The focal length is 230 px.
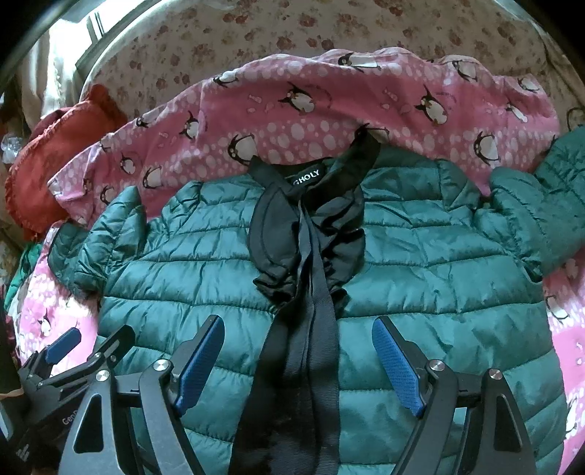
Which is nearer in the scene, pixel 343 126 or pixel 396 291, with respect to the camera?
pixel 396 291

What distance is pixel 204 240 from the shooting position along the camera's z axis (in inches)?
9.01

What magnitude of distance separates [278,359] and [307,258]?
8.1 centimetres

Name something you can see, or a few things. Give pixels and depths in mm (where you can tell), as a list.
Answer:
- green puffer jacket (420, 263): 163 mm
- floral bedding (365, 33)

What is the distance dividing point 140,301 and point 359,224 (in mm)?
226

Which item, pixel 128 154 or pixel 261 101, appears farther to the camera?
pixel 128 154

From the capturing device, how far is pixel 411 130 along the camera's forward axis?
243mm

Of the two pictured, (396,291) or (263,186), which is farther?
(263,186)

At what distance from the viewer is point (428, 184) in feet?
0.737

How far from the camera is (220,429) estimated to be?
0.101 metres

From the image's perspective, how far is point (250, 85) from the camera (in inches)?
9.79

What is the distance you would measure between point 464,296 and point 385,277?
0.066m

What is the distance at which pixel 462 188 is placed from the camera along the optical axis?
21.0 cm

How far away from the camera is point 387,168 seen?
245 millimetres

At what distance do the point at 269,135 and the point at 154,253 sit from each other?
22.3 cm

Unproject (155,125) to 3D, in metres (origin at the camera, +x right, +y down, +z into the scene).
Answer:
(-0.256, -0.244, 0.302)

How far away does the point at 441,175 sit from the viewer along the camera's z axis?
0.726 feet

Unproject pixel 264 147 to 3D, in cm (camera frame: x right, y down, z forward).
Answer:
(-4.5, -16.3, 30.0)
